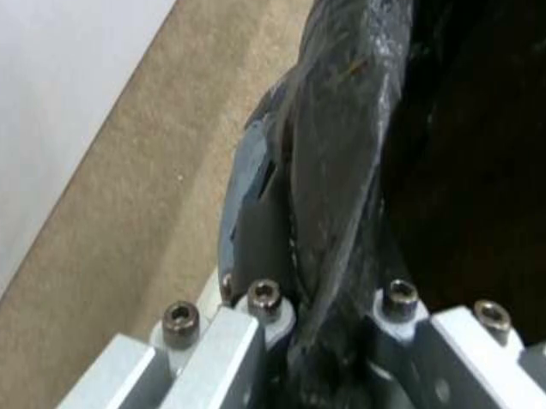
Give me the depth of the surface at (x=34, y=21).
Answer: 0.38 metres from the camera.
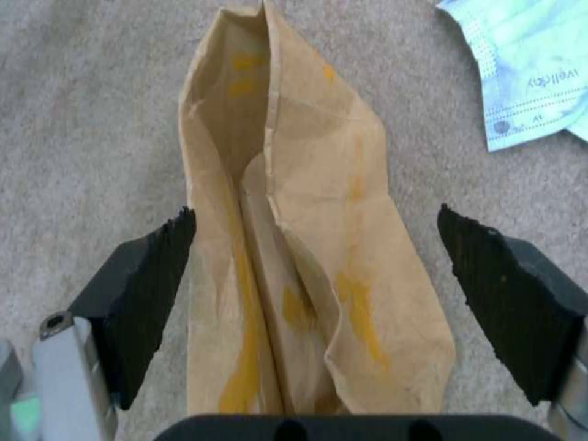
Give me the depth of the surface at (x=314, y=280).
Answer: 0.15 metres from the camera.
